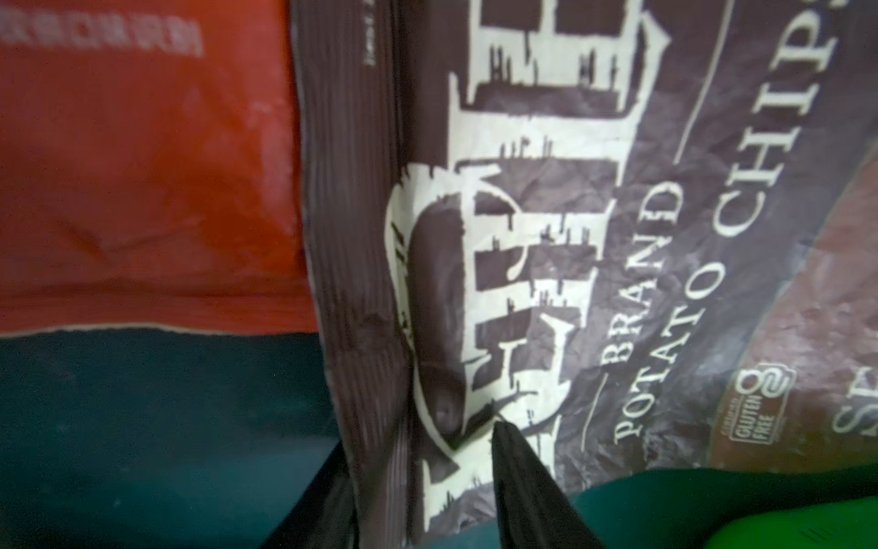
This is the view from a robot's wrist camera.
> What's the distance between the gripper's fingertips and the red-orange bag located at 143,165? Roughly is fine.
About 9 cm straight-line.
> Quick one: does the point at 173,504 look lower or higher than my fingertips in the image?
In the image, the point at 173,504 appears lower than the fingertips.
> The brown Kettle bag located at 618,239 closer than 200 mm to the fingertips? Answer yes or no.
yes
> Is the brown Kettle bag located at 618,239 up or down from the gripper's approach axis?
You'd move up.
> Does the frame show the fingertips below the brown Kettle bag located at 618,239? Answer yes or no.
Yes.
